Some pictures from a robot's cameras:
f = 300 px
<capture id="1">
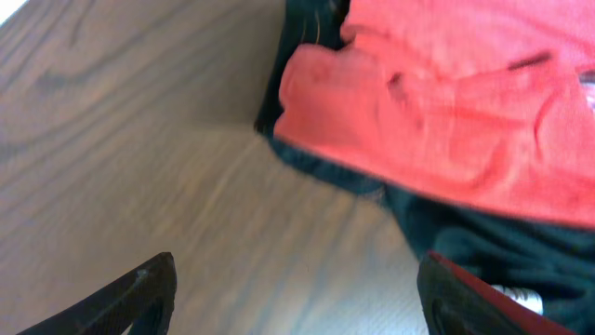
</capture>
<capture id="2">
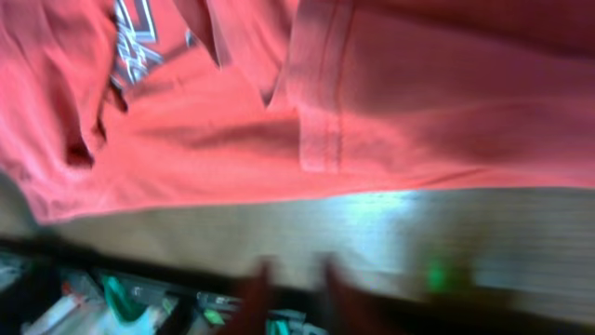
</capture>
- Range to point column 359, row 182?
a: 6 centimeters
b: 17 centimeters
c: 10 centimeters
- b
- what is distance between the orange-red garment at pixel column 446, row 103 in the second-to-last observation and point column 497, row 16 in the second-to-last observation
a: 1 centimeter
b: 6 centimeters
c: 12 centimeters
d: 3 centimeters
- b
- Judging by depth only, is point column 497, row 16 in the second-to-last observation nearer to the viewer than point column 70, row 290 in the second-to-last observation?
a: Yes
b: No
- a
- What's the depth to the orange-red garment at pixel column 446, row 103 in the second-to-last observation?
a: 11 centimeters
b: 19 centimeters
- b
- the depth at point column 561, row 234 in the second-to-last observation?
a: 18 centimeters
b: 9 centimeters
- a
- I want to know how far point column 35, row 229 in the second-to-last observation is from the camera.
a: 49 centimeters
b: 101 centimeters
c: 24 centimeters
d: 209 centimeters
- c
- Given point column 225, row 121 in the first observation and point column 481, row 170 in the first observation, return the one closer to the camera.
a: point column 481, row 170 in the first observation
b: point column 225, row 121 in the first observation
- a
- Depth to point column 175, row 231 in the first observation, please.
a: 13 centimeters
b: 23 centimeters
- b
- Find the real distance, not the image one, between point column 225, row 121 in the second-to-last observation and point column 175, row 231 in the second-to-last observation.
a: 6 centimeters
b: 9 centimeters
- b
